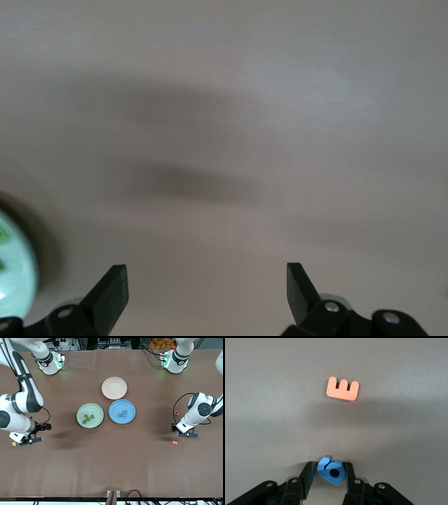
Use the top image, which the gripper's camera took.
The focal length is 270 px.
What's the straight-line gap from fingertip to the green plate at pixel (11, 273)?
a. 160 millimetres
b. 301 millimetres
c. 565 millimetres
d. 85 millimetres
b
